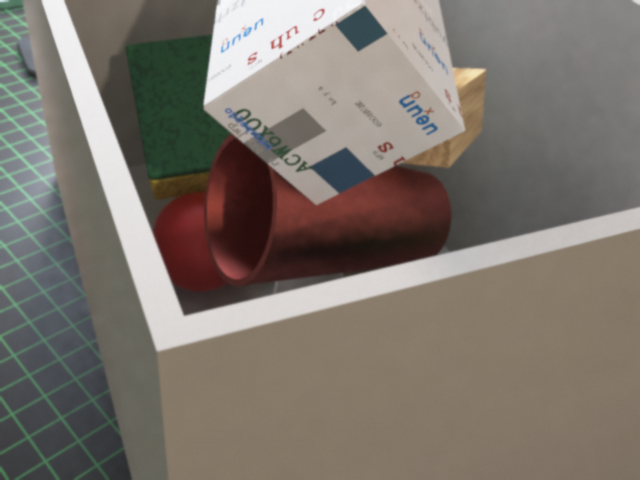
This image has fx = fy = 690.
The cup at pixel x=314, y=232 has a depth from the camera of 288 millimetres.
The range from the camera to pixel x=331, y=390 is 173 millimetres.
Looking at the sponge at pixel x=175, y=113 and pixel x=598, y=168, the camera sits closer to pixel x=598, y=168.
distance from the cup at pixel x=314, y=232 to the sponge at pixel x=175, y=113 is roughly 178 millimetres
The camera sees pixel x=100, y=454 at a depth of 359 millimetres.
